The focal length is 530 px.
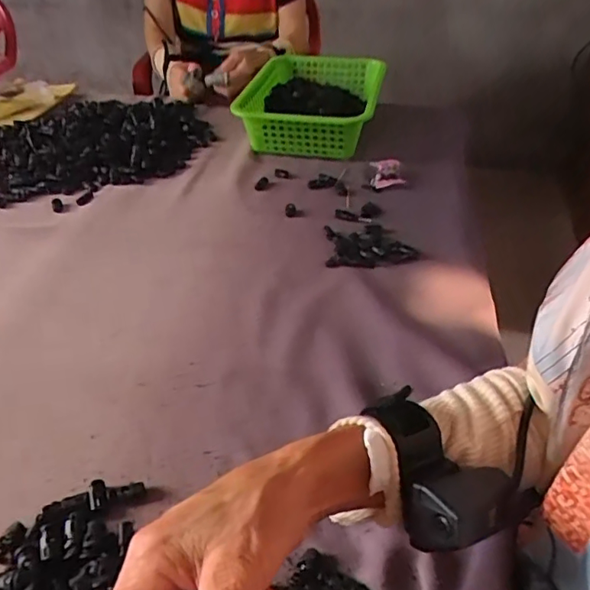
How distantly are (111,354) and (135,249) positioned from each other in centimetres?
18.6

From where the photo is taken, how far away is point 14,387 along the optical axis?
50.2 cm

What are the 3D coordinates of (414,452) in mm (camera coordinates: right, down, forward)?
(69, 90, 303)

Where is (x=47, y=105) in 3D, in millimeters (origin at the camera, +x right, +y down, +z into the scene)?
(-484, -369, 1031)

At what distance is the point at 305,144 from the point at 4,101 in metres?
0.572

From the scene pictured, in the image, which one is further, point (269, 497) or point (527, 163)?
point (527, 163)

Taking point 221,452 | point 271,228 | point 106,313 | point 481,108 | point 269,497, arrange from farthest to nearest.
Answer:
point 481,108 > point 271,228 > point 106,313 > point 221,452 > point 269,497

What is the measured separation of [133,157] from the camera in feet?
2.660

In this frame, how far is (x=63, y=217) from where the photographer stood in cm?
73.1

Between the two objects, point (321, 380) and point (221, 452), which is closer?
point (221, 452)

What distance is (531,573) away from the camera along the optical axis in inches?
12.46

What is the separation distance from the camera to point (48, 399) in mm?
497

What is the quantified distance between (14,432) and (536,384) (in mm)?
425

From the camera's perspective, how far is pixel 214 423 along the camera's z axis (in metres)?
0.464

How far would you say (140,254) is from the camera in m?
0.660

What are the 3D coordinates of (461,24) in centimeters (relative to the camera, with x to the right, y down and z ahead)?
(45.9, -74.7, 145.7)

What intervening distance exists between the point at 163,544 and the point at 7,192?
709mm

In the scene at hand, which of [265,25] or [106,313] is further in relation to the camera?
[265,25]

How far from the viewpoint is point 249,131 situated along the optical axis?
82.0 cm

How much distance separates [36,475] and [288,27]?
108.4cm

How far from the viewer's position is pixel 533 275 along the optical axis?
157.8cm

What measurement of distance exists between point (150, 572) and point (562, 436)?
24.4 cm

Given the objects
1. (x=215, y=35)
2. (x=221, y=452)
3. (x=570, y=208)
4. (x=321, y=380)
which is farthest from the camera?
(x=570, y=208)
